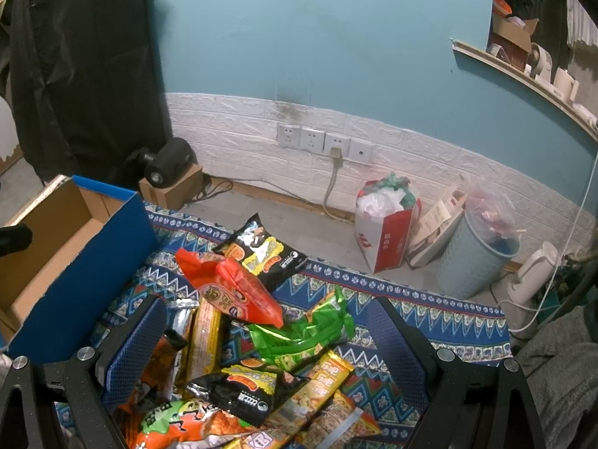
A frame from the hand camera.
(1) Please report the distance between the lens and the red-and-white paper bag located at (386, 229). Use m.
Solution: Looks like 0.690 m.
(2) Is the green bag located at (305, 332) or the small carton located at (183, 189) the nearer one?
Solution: The closer one is the green bag.
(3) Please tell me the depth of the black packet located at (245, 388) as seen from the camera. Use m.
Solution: Somewhere near 0.212 m.
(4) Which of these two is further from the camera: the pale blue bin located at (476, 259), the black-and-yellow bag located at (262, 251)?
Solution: The pale blue bin is the farther one.
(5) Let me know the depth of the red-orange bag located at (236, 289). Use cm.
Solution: About 29.5 cm.
